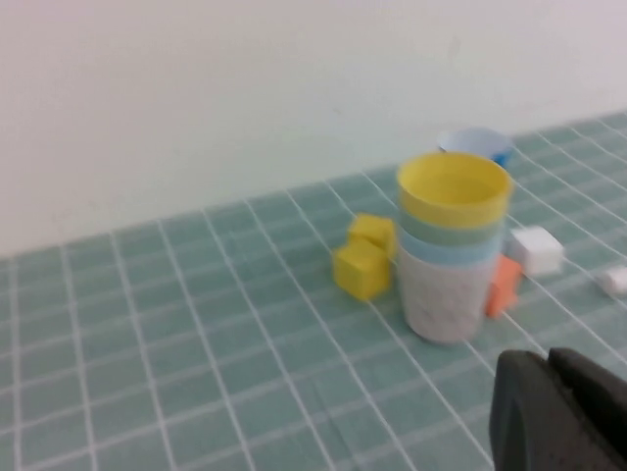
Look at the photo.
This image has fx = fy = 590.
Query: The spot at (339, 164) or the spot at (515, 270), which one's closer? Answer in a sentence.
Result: The closer one is the spot at (515, 270).
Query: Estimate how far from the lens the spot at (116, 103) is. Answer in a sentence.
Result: That's 57.1 cm.
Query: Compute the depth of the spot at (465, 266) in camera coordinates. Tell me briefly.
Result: Around 41.1 cm.
